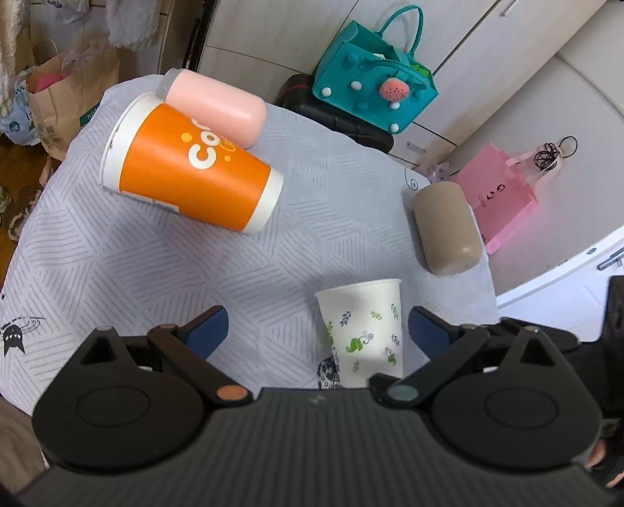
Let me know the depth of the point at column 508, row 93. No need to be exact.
~82 centimeters
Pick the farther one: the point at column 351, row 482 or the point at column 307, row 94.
the point at column 307, row 94
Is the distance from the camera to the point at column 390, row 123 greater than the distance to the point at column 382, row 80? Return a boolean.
true
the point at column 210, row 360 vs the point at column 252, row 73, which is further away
the point at column 252, row 73
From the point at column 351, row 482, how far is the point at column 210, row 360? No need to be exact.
~18 centimeters
